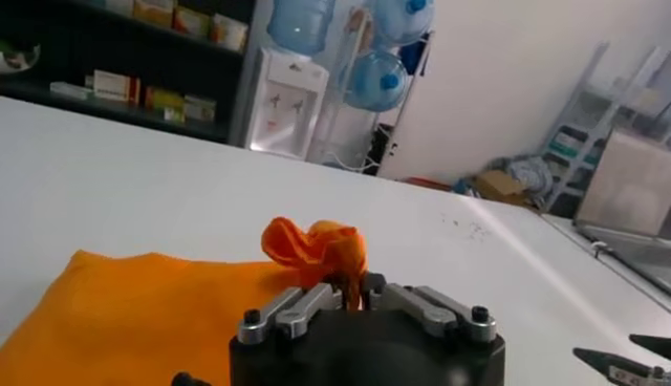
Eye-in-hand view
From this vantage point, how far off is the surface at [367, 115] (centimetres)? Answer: Around 205.2 cm.
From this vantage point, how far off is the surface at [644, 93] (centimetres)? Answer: Around 230.8 cm.
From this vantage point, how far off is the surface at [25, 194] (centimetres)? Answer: Around 35.6 cm.
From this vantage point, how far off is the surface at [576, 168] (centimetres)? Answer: Around 224.4 cm.
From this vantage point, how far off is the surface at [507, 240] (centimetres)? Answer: Around 66.4 cm.
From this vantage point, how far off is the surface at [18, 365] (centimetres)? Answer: Around 20.9 cm.
